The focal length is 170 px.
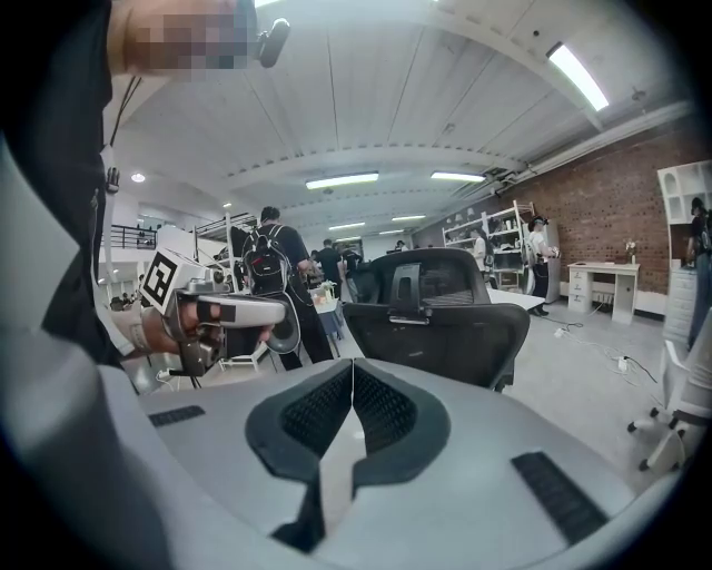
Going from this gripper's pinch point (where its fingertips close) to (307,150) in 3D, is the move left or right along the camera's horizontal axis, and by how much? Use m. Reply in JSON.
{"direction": "left", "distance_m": 0.710}

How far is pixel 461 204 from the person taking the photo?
4.057 m

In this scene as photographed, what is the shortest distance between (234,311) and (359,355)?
2.119m

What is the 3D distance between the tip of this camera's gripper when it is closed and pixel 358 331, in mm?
461

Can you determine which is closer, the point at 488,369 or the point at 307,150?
the point at 488,369

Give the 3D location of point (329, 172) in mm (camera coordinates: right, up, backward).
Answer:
(-444, 1865, -2624)

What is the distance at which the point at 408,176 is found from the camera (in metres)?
3.077

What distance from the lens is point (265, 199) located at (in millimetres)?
3301

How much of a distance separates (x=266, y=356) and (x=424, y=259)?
8.638 ft

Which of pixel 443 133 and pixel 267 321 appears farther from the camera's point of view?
pixel 443 133

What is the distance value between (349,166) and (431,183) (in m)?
2.102

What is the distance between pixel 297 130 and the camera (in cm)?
166.4

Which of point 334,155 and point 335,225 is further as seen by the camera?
point 335,225

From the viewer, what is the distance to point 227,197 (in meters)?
2.493

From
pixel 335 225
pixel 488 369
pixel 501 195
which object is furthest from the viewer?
pixel 335 225

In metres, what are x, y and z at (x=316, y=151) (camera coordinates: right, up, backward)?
(-0.594, 1.947, -2.182)

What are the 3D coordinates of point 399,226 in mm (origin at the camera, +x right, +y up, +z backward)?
(1366, 1615, -4940)

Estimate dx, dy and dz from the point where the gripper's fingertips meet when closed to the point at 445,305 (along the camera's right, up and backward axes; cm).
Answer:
(20.4, -0.5, -23.2)

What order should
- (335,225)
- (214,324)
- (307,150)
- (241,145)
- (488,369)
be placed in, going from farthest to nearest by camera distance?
(335,225)
(307,150)
(241,145)
(488,369)
(214,324)

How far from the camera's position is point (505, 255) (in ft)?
9.528

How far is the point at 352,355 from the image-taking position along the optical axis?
2073 millimetres

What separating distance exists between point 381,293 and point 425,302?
0.181 metres

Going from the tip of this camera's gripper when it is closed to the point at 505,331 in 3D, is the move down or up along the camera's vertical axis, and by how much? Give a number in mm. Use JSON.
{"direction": "down", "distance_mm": 57}

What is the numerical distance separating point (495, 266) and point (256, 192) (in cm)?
536.3

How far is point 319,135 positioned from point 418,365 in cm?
266.9

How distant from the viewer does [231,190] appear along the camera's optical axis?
7.947 feet

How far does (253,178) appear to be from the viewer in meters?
2.292
